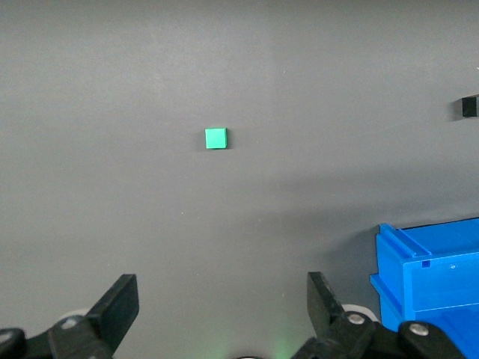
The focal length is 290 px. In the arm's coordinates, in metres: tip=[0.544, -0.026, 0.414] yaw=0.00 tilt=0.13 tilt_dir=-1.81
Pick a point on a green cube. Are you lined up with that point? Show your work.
Green cube: at (217, 141)
Spot straight below the gripper: (243, 169)
Error right in the image ≈ -0.045 m
Error up in the image ≈ 0.057 m
Image right, in the arm's axes = (cos(yaw), sin(yaw)) = (cos(0.00), sin(0.00)) = (1.000, 0.000)
Image up, in the arm's axes = (-sin(yaw), cos(yaw)) = (0.000, 1.000)
Move = error right × image right + error up × image up = -0.045 × (1.000, 0.000) + 0.057 × (0.000, 1.000) = (-0.045, 0.057) m
Goal = tip + move = (0.544, -0.026) + (-0.045, 0.057) = (0.499, 0.031) m
Length of the move = √((-0.045)² + 0.057²) = 0.073 m
Lined up (within 0.02 m)? 0.073 ≥ 0.02, so no
